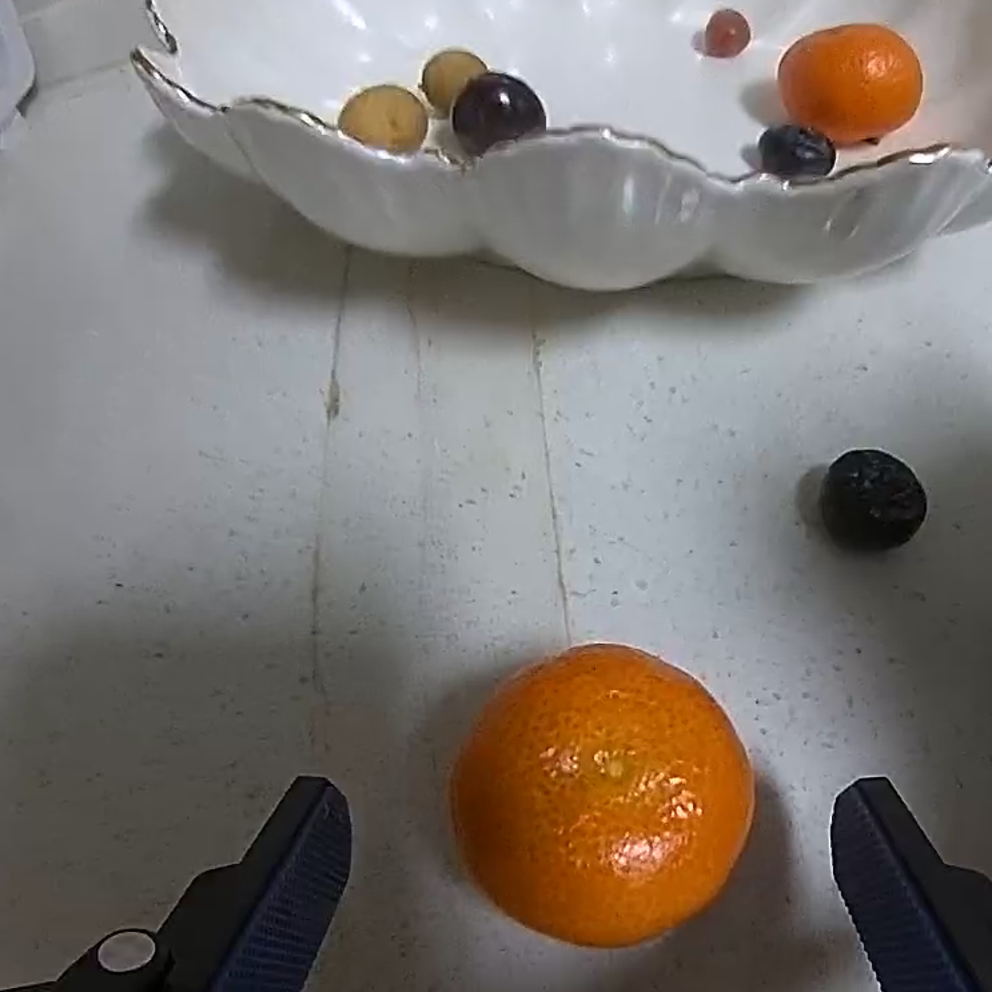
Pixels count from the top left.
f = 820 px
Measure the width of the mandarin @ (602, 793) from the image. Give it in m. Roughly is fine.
0.04 m
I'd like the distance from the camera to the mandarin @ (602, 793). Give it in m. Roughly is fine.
0.10 m
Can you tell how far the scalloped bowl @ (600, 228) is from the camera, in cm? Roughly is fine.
14 cm
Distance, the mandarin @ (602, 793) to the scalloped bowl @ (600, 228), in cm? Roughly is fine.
10 cm
